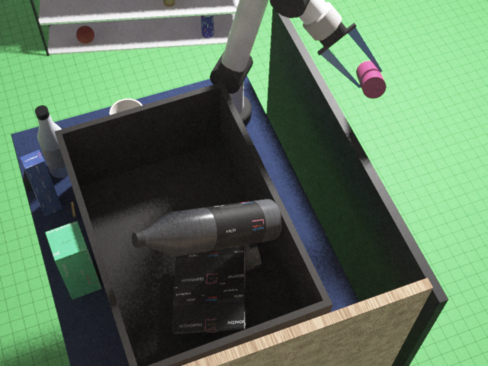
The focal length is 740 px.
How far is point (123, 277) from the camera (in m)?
1.695
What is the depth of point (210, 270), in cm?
160.8
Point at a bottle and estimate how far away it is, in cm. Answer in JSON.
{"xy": [49, 142], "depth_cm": 172.3}
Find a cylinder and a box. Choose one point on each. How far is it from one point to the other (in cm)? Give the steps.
Cylinder: at (370, 80), depth: about 158.4 cm
Box: at (41, 182), depth: about 167.4 cm
Difference in the image plane: about 76.0 cm
Depth difference = 167.4 - 158.4 = 9.0 cm
Distance = sqrt(difference in the image plane^2 + depth difference^2) = sqrt(76.0^2 + 9.0^2) = 76.5 cm
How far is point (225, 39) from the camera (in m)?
3.150
